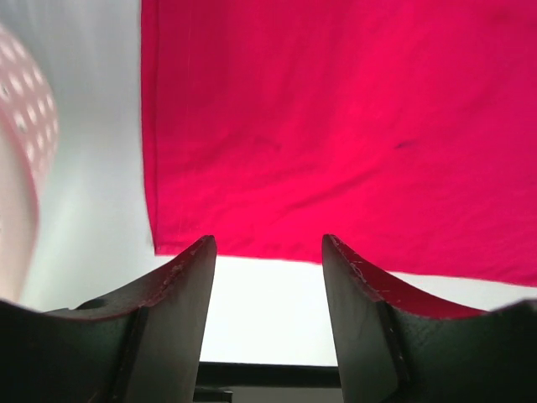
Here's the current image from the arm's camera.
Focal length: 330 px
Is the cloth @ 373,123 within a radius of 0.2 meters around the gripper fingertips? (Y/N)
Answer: Y.
